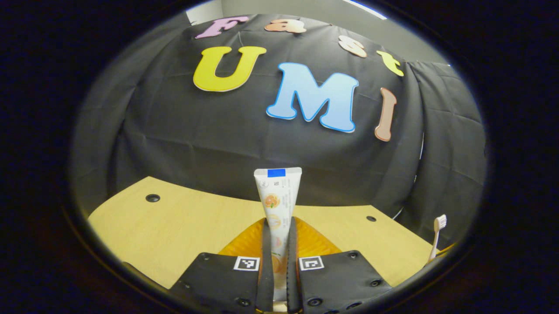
Give me the range from the camera to pixel (261,64). Give it in cm. Number only.
Answer:
47.3
Pixel (219,162) — depth (cm)? Number only.
Answer:
54.9
In this picture, how far from the camera is pixel (200,250) (cm)? Number only.
Answer:
22.2
Guess how far pixel (180,93) is from the lens. Give it in cm. Number only.
Answer:
45.5
Check: pixel (317,63) nearer than 22 cm to camera? Yes or no?
Answer:
no
i need the depth for pixel (173,186)
Give it in cm. Number only.
Answer:
46.2
What's the z-distance of pixel (175,196) from the camera (cm)? Number only.
Answer:
40.5
What's the as-the-crow-flies distance from pixel (261,64) to pixel (219,162) (cm)? Number only.
Answer:
52.6
